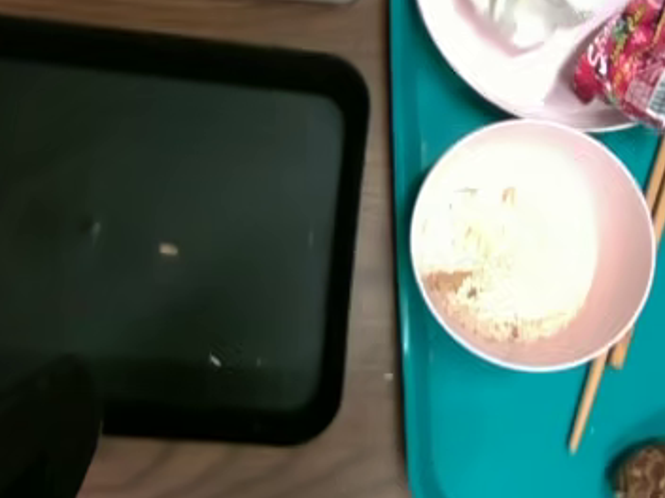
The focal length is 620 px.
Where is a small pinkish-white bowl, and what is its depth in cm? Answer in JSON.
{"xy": [503, 142], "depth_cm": 31.2}
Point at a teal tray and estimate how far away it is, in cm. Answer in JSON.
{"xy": [488, 414], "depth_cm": 31.9}
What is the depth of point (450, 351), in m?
0.322
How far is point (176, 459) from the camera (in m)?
0.298
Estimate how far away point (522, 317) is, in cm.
32.0
